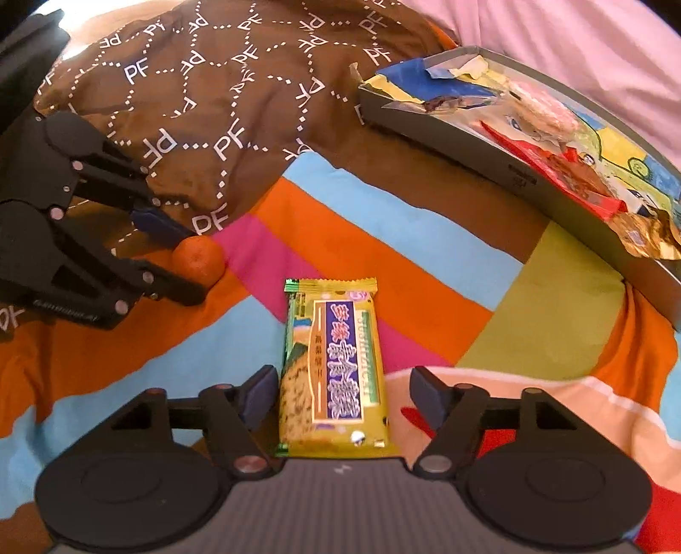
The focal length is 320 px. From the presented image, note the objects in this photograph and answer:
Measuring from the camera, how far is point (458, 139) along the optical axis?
0.203m

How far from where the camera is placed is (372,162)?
24.9 centimetres

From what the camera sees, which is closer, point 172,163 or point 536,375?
point 536,375

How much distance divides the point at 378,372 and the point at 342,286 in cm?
5.9

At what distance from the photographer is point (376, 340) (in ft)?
0.480

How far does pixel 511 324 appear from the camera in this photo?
167 mm

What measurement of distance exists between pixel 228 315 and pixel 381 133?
0.212m

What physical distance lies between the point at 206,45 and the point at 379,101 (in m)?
0.216

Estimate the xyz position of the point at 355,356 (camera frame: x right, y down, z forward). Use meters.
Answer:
(0.005, 0.026, 0.140)

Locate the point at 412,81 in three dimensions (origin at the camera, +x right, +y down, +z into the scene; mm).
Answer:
(70, -222, 265)

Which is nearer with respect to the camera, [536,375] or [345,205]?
[536,375]

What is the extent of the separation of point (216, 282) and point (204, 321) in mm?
28

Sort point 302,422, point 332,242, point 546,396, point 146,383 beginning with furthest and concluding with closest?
point 332,242 → point 146,383 → point 302,422 → point 546,396

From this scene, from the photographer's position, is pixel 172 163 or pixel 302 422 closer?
pixel 302 422

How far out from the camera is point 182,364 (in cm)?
15.8

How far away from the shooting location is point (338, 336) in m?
0.146

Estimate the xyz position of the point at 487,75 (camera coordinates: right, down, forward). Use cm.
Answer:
(18.6, -28.9, 30.5)

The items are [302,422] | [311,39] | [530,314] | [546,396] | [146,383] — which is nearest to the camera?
[546,396]

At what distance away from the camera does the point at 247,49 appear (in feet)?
0.834

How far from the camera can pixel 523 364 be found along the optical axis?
6.28 inches

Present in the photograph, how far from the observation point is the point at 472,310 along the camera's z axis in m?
0.175

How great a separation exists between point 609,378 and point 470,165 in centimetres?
18.1

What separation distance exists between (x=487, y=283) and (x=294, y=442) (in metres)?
0.139
